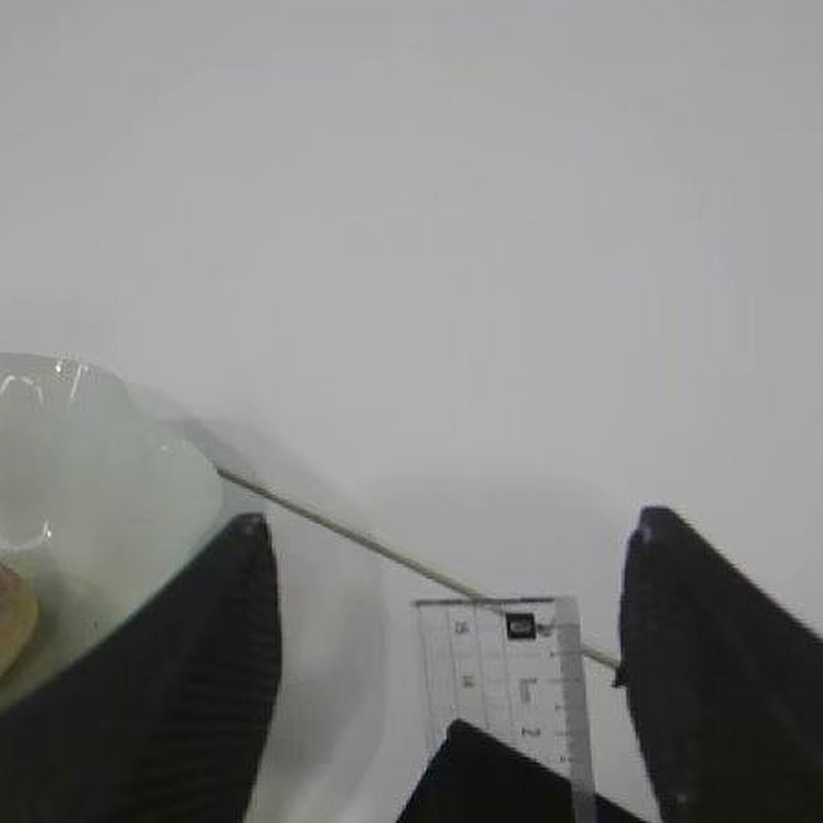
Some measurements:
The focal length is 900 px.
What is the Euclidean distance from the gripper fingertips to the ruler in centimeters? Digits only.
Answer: 4.9
